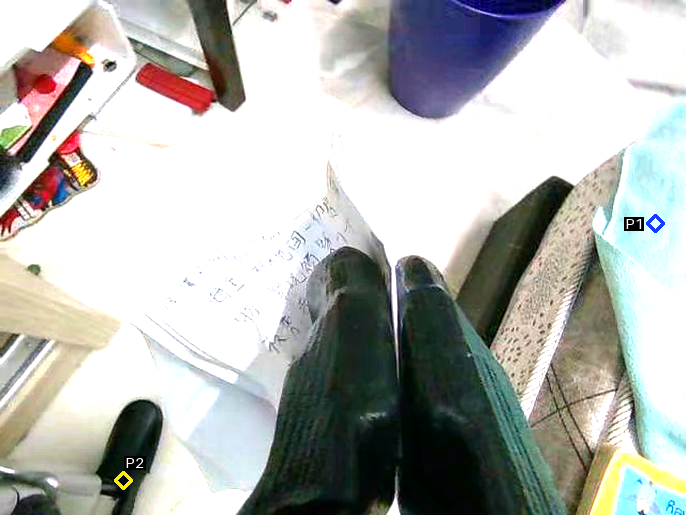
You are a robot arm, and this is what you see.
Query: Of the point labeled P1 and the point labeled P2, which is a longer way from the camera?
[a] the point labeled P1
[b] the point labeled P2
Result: b
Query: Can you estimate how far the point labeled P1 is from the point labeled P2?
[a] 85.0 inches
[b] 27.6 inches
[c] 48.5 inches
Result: b
